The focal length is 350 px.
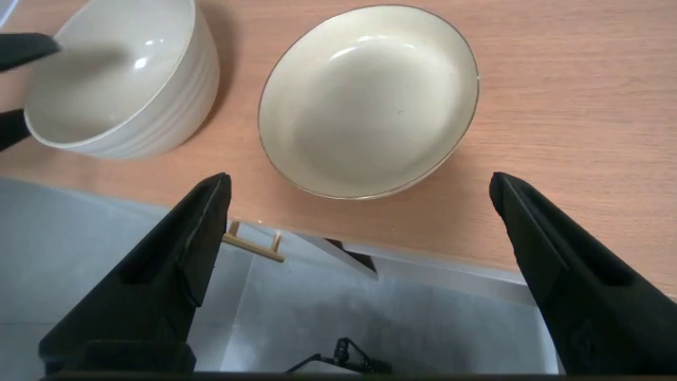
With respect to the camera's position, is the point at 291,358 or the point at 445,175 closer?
the point at 445,175

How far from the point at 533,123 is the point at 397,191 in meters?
0.102

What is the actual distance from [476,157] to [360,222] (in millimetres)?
87

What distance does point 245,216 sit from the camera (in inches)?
10.03

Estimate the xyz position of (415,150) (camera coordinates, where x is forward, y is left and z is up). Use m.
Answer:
(0.241, -0.053, 0.029)

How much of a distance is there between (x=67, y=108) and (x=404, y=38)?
28.0cm

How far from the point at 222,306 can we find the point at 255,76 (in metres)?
0.817

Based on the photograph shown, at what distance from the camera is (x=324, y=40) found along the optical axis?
279 millimetres

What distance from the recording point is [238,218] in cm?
25.6

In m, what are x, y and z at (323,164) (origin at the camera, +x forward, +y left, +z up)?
(0.256, 0.011, 0.020)

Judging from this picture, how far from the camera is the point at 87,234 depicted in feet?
1.864

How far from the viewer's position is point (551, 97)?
0.232 metres

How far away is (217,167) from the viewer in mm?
283

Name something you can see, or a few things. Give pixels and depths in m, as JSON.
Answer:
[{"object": "deep white bowl", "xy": [116, 79], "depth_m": 0.316}, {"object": "shallow cream bowl", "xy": [370, 100], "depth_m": 0.268}]

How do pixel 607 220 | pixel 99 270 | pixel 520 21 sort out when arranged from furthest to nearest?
pixel 99 270 → pixel 520 21 → pixel 607 220

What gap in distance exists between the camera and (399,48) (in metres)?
0.268

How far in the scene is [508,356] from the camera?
803 mm
